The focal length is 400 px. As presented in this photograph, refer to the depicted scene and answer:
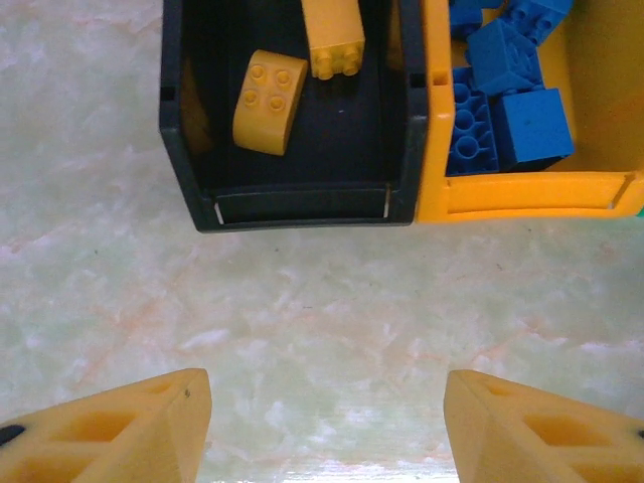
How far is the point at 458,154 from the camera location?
0.223 meters

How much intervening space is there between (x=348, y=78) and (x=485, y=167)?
103 millimetres

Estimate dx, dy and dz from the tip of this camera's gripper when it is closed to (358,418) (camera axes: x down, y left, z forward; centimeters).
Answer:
(7.5, -2.1, 13.9)

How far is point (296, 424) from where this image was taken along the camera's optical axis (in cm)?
23.5

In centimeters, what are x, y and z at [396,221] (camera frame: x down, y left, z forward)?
(-1.0, -4.1, 21.4)

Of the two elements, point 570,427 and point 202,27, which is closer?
point 570,427

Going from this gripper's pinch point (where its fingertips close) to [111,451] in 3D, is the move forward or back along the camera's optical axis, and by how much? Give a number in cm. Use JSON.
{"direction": "back", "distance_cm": 3.8}

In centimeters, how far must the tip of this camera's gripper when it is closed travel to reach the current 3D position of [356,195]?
12.4

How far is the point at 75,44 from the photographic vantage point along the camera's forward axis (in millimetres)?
266

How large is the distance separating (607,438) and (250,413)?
0.208 m

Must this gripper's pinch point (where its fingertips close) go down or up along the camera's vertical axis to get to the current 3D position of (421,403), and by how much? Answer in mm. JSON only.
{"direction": "down", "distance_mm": 66}

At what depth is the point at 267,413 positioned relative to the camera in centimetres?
23.6

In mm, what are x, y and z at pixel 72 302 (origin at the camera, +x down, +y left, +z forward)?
(38, 157, 246)

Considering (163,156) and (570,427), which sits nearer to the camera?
(570,427)

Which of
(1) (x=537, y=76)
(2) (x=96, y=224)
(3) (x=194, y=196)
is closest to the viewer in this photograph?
(3) (x=194, y=196)

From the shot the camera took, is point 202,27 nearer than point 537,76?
Yes

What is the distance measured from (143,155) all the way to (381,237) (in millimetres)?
163

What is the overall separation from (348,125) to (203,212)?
0.108 metres

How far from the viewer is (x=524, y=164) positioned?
217 millimetres

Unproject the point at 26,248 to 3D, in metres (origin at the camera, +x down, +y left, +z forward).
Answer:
(0.004, 0.190, 0.251)

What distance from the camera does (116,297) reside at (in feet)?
0.808

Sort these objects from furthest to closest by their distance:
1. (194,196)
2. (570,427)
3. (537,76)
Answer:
(537,76) > (194,196) > (570,427)

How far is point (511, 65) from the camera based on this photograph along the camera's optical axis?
0.210m

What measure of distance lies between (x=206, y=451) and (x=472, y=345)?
0.562 feet

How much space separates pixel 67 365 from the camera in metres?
0.242

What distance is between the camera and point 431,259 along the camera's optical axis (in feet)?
0.798

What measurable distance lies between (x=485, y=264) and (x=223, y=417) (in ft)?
0.603
